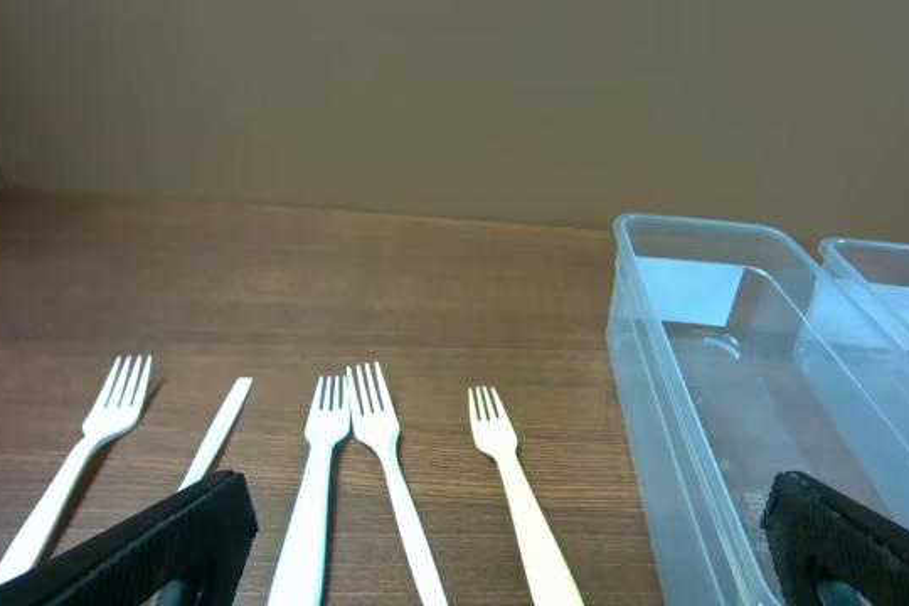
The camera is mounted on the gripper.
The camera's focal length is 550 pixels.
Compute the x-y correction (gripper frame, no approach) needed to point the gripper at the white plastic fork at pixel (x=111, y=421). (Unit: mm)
Move the gripper 239 mm to the left and 132 mm down.
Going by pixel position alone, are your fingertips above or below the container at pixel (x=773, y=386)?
The fingertips appear below the container at pixel (x=773, y=386) in the photo.
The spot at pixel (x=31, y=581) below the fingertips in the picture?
Yes.
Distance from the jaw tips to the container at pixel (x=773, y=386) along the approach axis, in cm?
Looks like 26.8 cm.
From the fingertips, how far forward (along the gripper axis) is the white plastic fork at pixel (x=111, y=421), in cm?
18.7 cm in the pointing direction.
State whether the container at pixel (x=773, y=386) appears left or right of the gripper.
I'd say right.
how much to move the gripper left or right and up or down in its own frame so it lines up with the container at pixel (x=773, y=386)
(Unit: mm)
The alignment correction needed for the container at pixel (x=773, y=386) in the gripper's own frame is 194 mm to the right and 162 mm down.
